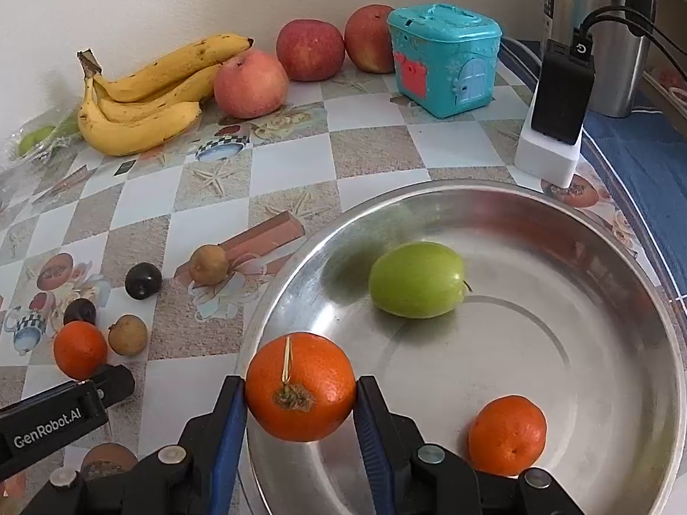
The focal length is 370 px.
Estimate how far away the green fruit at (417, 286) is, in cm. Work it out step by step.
Real size ~ 3.8 cm
Edges: (411, 243), (422, 318)
Apparent size = sqrt((422 - 411)**2 + (318 - 243)**2) = 76 px
Depth = focal length * real size / apparent size = 370 * 3.8 / 76 = 18.5 cm
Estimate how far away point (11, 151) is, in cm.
42.4
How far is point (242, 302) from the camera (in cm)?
22.3
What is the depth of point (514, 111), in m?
0.263
